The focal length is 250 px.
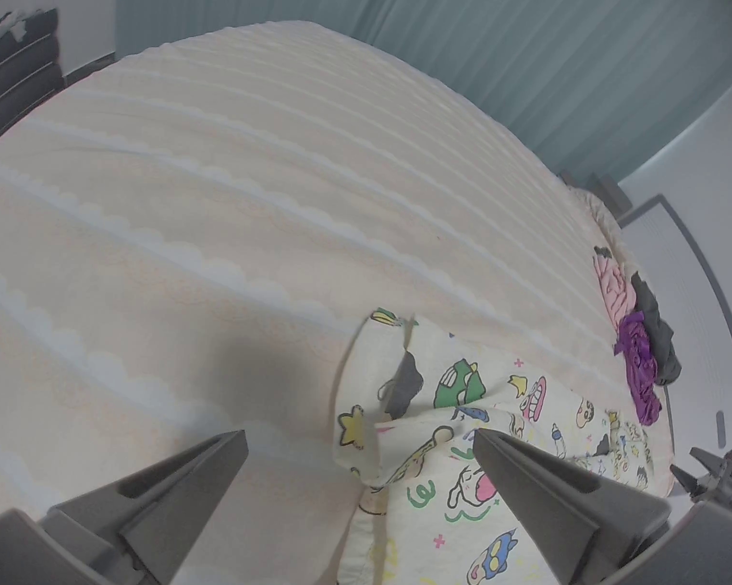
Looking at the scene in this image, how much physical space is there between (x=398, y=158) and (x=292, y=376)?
0.937 ft

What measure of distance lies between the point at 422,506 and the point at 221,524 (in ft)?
0.33

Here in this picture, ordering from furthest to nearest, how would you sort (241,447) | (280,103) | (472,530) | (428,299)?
(280,103) > (428,299) > (472,530) > (241,447)

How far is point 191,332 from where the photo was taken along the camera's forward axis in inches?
4.44

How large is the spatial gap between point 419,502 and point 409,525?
1.4 centimetres

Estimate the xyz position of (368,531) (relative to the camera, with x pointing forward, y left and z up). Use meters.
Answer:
(0.092, -0.002, -0.118)

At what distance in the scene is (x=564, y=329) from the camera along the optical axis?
0.30 m

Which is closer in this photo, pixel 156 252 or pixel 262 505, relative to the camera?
pixel 262 505

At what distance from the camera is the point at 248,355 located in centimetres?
12.1

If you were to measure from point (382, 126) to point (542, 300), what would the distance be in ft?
1.08

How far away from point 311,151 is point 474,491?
309 millimetres

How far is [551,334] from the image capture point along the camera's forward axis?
0.27 m

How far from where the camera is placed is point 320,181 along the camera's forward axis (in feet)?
0.70

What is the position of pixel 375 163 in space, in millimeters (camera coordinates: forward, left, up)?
(267, -11, 146)

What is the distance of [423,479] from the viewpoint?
0.11m

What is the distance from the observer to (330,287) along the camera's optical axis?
0.16 meters

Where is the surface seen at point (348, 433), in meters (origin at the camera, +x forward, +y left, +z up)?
(0.121, 0.009, -0.075)

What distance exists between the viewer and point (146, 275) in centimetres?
11.5

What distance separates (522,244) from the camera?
34.8 centimetres

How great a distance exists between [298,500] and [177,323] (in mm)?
110

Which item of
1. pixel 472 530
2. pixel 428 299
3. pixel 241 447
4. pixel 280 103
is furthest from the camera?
pixel 280 103

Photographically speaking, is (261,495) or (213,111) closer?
(261,495)

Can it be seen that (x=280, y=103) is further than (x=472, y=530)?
Yes
